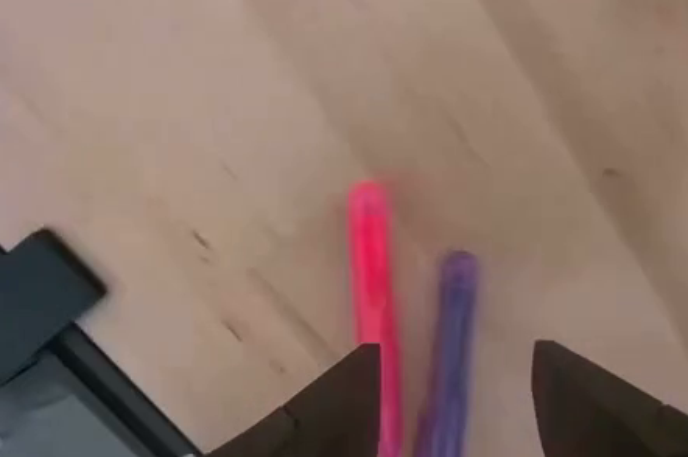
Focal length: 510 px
the pink marker @ column 372, row 311 depth value (centimetres):
14.2
the pink marker @ column 372, row 311 lateral offset (centimetres; use signs: + is right):
-2.2
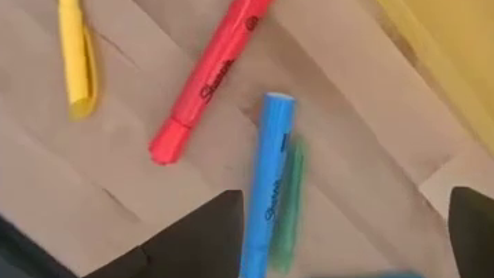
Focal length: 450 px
the blue marker @ column 266, row 186 depth value (centimetres):
26.1
the blue marker @ column 266, row 186 lateral offset (centimetres; positive means right):
-3.5
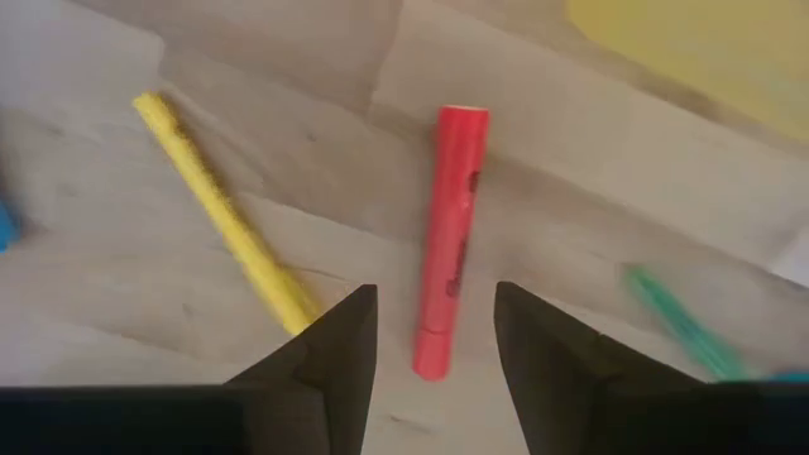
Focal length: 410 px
the red marker @ column 450, row 240 depth value (centimetres):
16.1
the red marker @ column 450, row 240 lateral offset (centimetres; positive means right):
0.8
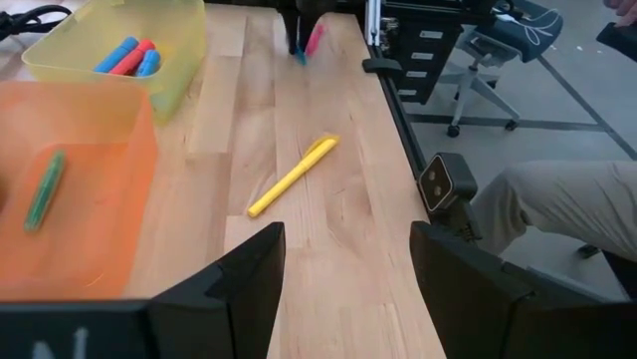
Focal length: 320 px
the green marker @ column 45, row 187 depth value (centimetres):
28.1
the green marker @ column 45, row 187 lateral offset (centimetres; use signs: + is right):
-25.5
